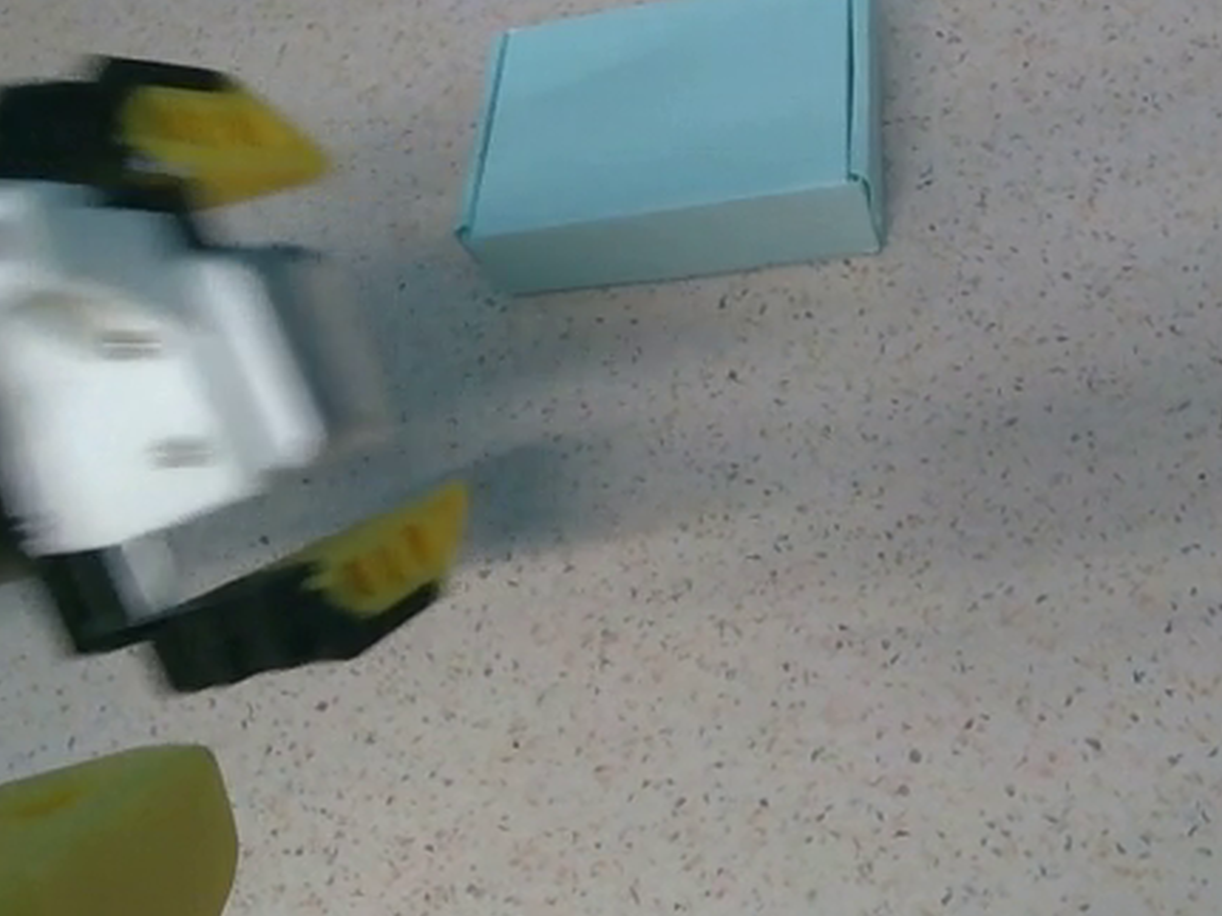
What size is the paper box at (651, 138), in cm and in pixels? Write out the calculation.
Physical span ~ 15.7 cm
Opposite edges: (470, 164), (880, 106)
Span in pixels = sqrt((880 - 470)**2 + (164 - 106)**2) = 414 px
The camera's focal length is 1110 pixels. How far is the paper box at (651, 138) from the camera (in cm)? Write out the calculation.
Distance = focal length * physical span / span in pixels = 1110 * 15.7 / 414 = 42.1 cm
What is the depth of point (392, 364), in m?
0.441
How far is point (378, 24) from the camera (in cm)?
54.2
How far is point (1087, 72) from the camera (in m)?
0.415
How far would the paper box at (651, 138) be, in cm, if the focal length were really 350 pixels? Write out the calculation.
Distance = focal length * physical span / span in pixels = 350 * 15.7 / 414 = 13.3 cm
